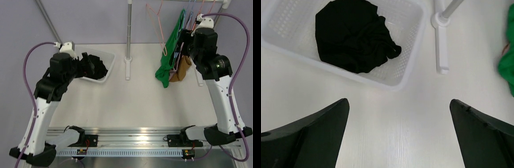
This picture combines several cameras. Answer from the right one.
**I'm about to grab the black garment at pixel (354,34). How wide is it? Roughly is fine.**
0.21 meters

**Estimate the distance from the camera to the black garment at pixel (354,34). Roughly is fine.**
0.45 meters

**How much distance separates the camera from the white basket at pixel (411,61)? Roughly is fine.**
0.42 meters

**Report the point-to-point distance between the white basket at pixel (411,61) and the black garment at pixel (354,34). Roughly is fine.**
0.17 meters

